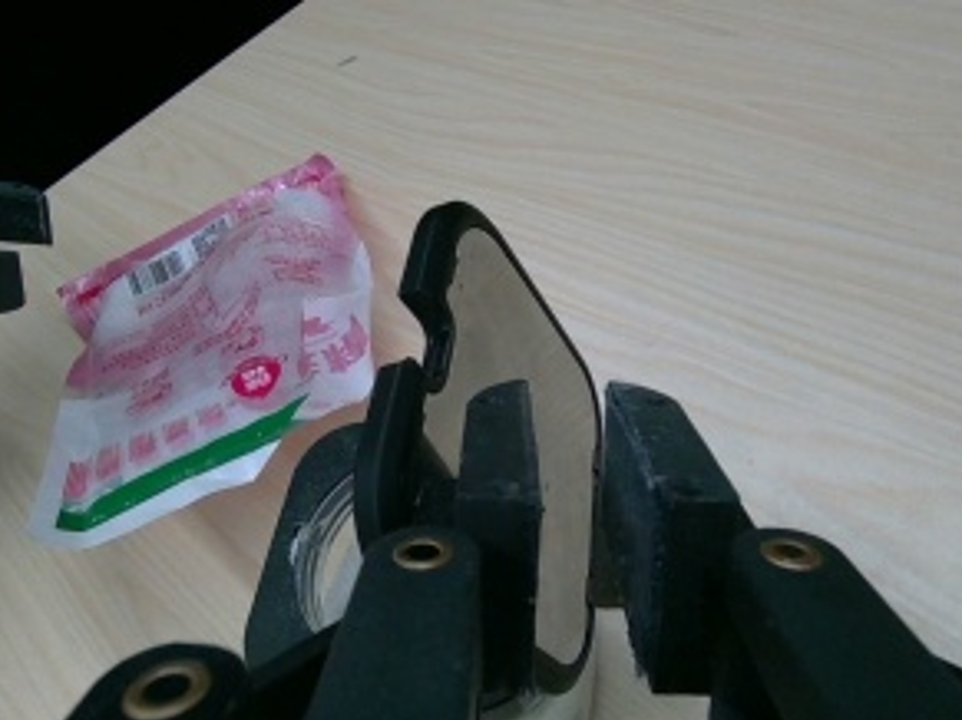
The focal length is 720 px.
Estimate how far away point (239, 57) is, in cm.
52.6
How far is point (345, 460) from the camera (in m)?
0.192
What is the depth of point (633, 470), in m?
0.089
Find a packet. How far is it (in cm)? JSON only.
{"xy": [219, 318], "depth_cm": 31.3}
